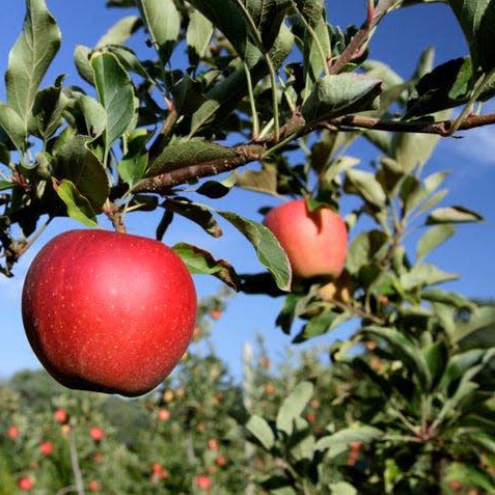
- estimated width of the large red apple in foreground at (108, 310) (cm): 8.0
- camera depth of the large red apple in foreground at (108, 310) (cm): 43.5
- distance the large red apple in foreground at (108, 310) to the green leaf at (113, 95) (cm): 10.1
